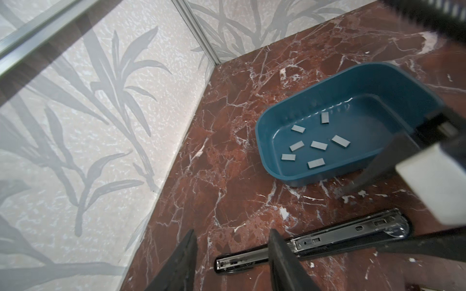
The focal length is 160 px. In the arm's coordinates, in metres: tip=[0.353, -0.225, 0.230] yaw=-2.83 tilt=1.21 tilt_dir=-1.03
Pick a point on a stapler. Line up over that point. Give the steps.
Stapler: pixel (340, 236)
Where the gripper would land: (308, 267)
Gap right in the image ≈ 0.054 m
Gap up in the image ≈ 0.028 m
Image right, in the arm's axes = (cos(yaw), sin(yaw)) = (cos(-2.83), sin(-2.83)) = (-0.952, -0.307)
Image up, in the arm's axes = (-sin(yaw), cos(yaw)) = (0.307, -0.952)
Move = gap right * image right + gap up * image up = 0.054 * (-0.952, -0.307) + 0.028 * (0.307, -0.952) = (-0.043, -0.043) m
Goal = tip + move = (0.353, -0.225) + (-0.043, -0.043) = (0.310, -0.268) m
Length of the move = sqrt((-0.043)^2 + (-0.043)^2) = 0.061 m
Lined up already (within 0.02 m)? 0.061 >= 0.02, so no
